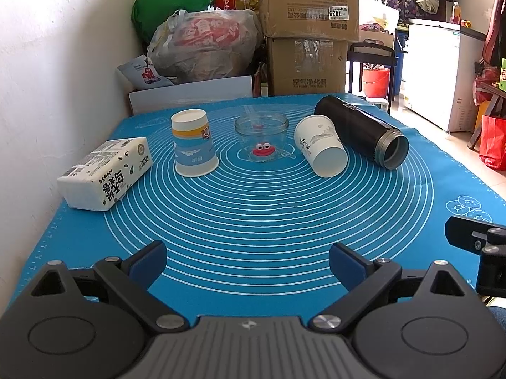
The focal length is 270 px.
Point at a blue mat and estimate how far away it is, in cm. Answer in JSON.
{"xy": [249, 219], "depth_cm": 29.5}
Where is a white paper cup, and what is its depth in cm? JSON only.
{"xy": [321, 151], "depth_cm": 33.0}
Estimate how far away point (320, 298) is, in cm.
20.3
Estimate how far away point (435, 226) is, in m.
0.25
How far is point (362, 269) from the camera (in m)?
0.10
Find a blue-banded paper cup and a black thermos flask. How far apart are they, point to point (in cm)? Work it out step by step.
Blue-banded paper cup: at (194, 142), depth ≈ 35.8 cm
Black thermos flask: at (362, 131), depth ≈ 36.9 cm
Difference in the image plane ≈ 24.3 cm
Depth difference = 36.9 - 35.8 = 1.1 cm
Straight-line distance = √(difference in the image plane² + depth difference²) = √(24.3² + 1.1²) = 24.3 cm
